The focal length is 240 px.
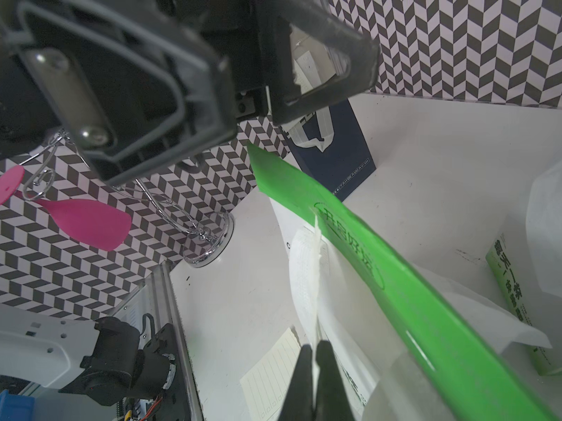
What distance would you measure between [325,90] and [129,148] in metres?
0.087

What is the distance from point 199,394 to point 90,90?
0.431m

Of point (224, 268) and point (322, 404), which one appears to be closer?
point (322, 404)

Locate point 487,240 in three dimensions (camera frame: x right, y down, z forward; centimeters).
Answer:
(26.7, 3.6, 28.2)

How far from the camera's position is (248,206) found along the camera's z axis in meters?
0.623

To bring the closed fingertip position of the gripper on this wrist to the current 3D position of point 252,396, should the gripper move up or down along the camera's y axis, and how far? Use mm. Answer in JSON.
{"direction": "down", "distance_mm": 193}

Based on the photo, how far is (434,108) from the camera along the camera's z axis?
18.78 inches

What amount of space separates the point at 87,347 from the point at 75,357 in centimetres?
1.7

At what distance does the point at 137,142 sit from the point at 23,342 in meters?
0.359

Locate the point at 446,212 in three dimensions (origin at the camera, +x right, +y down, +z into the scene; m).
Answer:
(0.248, 0.003, 0.333)

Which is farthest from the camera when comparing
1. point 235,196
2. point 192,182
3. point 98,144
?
point 235,196

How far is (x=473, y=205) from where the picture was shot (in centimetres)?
31.9

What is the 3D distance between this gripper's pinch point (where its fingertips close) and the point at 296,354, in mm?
274

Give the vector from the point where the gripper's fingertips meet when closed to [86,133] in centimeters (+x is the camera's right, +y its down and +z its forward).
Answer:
(-8.0, -7.9, -0.4)

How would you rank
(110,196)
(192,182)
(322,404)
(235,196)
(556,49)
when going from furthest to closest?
(235,196), (192,182), (110,196), (556,49), (322,404)

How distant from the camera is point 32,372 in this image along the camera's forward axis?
295 millimetres

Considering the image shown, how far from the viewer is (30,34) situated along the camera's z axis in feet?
0.251

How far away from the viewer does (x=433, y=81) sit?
0.489 metres

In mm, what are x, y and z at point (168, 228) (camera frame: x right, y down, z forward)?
(-290, 46, 636)

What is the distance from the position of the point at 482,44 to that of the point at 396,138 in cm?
18.5

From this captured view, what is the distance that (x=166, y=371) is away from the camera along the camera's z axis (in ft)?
1.330

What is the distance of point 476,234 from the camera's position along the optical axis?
0.293 meters

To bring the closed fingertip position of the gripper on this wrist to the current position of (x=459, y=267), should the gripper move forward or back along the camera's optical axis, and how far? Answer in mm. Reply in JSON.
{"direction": "forward", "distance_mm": 188}

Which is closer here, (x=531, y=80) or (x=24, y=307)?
(x=531, y=80)

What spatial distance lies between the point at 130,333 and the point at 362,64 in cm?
46.4

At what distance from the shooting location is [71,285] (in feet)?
1.908

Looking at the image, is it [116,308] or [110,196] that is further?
[116,308]
